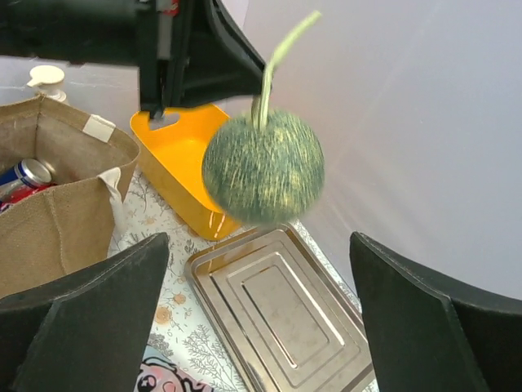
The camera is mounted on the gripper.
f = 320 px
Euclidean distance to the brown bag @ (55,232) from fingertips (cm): 32.4
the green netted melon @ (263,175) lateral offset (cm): 0.3 to the right
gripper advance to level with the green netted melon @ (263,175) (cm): 10.1
